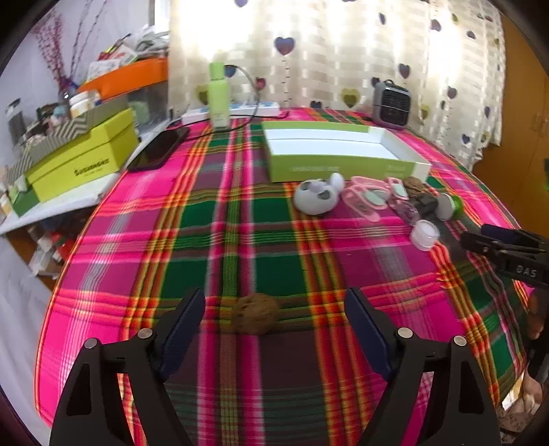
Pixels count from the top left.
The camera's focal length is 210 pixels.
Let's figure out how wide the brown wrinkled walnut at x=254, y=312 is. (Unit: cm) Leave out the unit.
2.8
